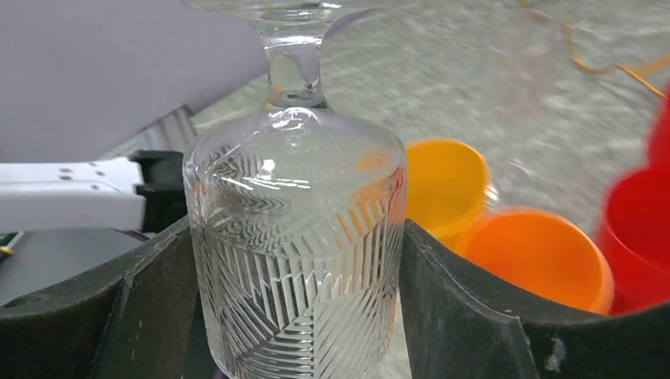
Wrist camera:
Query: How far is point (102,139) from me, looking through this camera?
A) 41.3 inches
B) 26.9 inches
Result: B
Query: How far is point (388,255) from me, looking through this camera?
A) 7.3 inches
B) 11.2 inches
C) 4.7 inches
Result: C
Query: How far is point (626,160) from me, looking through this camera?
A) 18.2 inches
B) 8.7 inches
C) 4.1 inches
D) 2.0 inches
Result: A
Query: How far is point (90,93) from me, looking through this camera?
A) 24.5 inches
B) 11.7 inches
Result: A
